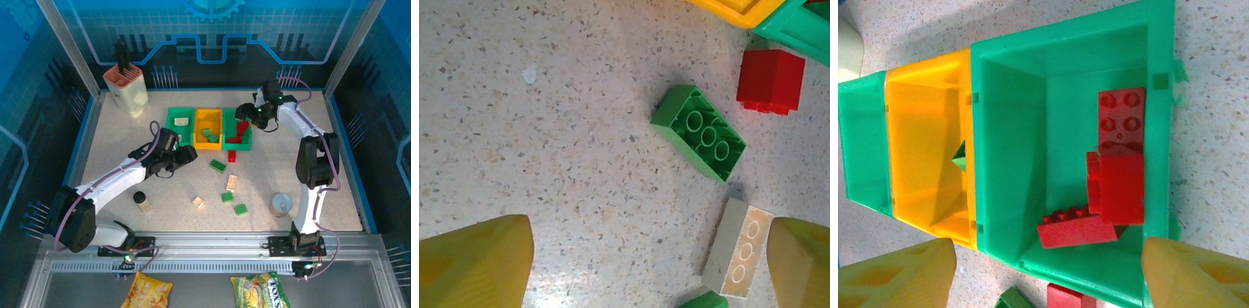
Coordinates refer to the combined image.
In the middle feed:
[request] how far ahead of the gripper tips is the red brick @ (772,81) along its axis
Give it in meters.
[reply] 0.166 m
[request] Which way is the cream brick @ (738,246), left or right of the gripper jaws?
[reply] Right
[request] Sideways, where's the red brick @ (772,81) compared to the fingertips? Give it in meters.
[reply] Right by 0.084 m
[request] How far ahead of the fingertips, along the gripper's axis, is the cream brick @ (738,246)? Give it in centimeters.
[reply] 11.8 cm
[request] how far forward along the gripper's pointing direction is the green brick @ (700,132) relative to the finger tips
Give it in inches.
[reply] 5.1 in
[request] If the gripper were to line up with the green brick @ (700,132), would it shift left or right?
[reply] Right
